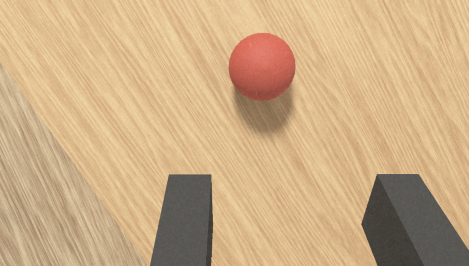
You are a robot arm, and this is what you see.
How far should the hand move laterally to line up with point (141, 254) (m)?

Around 0.09 meters left.

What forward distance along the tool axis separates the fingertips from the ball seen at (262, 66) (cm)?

Roughly 11 centimeters.

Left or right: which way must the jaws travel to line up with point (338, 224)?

Should be right.

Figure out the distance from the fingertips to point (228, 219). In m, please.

About 0.16 meters straight-line.

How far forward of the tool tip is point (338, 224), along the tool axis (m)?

Around 0.10 meters forward.

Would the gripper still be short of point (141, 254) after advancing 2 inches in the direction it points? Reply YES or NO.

YES

